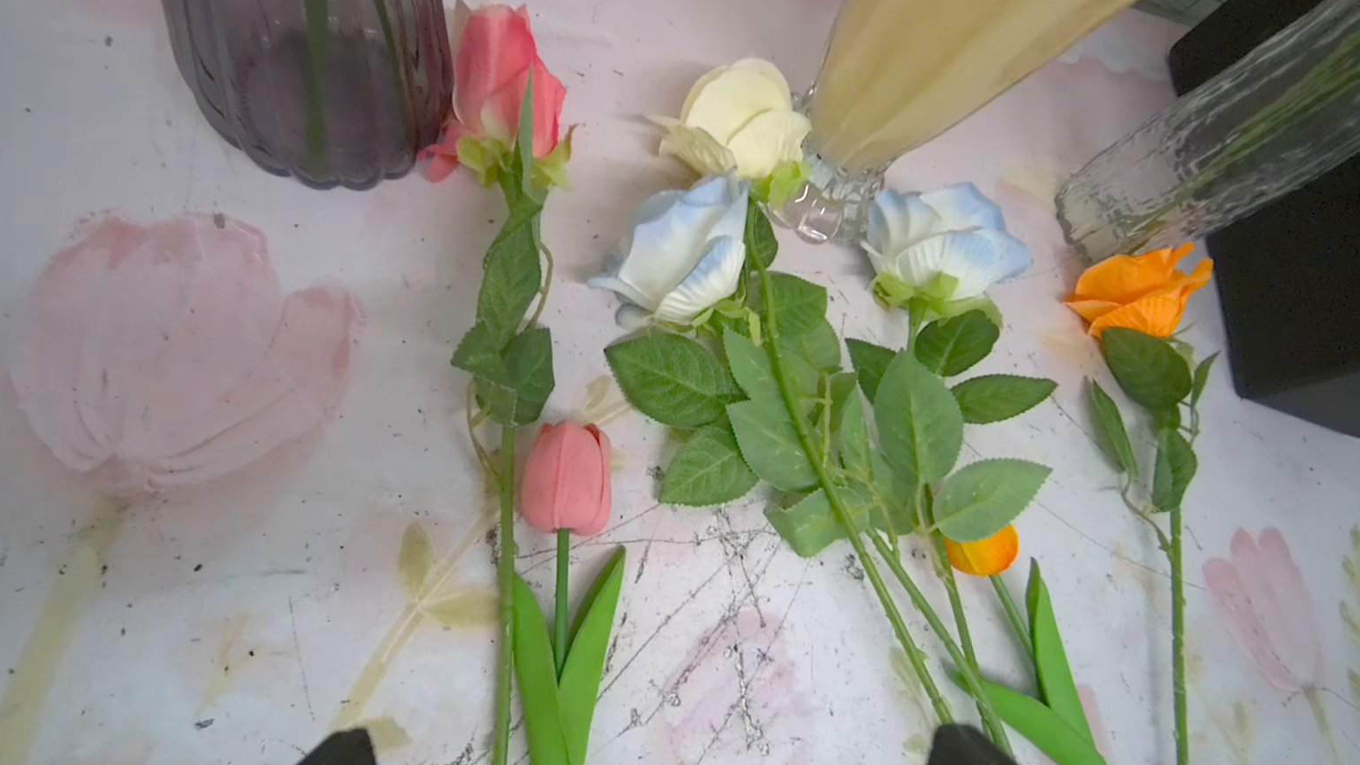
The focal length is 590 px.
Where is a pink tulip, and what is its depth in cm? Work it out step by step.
Position in the image: (566, 472)
Edge pixels: (562, 529), (572, 423)
Span in pixels = sqrt((572 - 562)^2 + (529 - 423)^2) = 106 px
Actual span ≈ 3.9 cm
Distance from the camera = focal length * actual span / span in pixels = 590 * 3.9 / 106 = 21.7 cm
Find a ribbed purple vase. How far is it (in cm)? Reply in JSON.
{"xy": [303, 0], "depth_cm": 18.7}
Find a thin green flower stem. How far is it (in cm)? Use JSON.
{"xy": [795, 410], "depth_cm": 28.0}
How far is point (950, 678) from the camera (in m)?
0.300
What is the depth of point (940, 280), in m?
0.311
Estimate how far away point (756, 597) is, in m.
0.277
